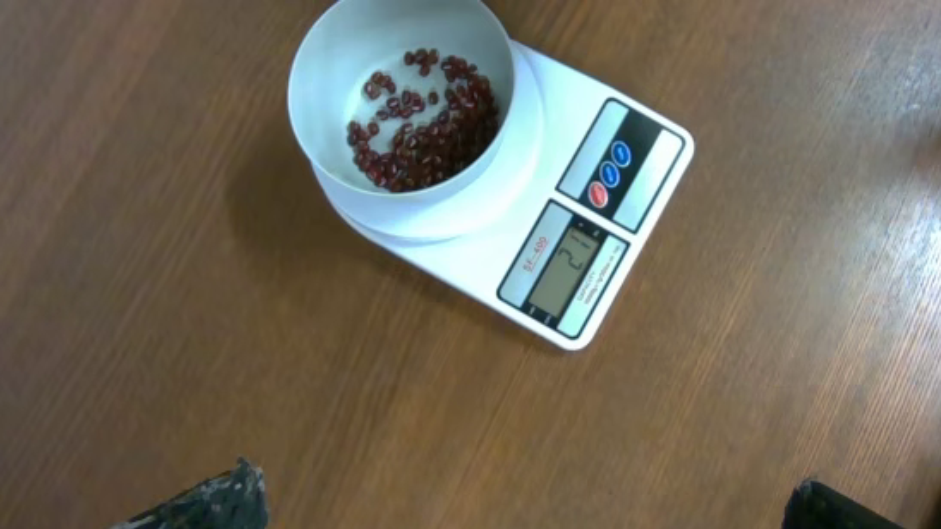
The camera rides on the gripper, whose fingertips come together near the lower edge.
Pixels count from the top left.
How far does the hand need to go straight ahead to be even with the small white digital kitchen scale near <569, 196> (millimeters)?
262 mm in the pointing direction.

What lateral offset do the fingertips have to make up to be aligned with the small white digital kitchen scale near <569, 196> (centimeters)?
Close to 2.2 cm to the right.

